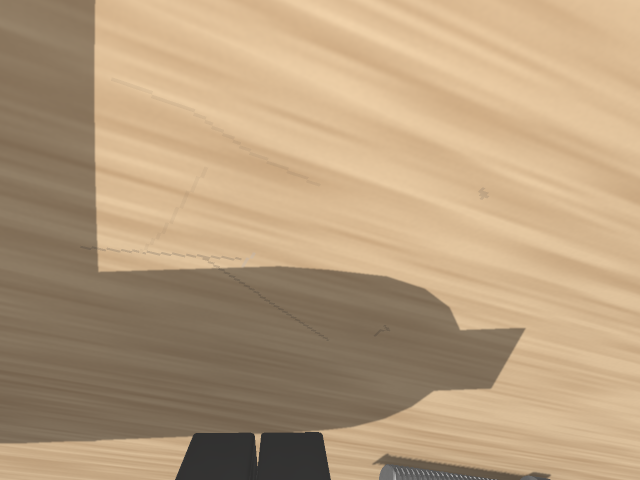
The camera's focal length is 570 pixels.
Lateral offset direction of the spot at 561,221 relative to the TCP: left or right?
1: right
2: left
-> 1: right
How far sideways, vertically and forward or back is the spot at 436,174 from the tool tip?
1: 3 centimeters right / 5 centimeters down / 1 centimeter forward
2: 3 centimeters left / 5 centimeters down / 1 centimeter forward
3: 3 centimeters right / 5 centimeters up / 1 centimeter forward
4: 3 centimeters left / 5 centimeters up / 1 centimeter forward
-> 3: 3 centimeters right / 5 centimeters up / 1 centimeter forward
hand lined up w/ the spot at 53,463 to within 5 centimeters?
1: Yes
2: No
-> 2: No
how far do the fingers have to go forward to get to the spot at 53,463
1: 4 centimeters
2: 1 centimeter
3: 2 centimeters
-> 1: 4 centimeters
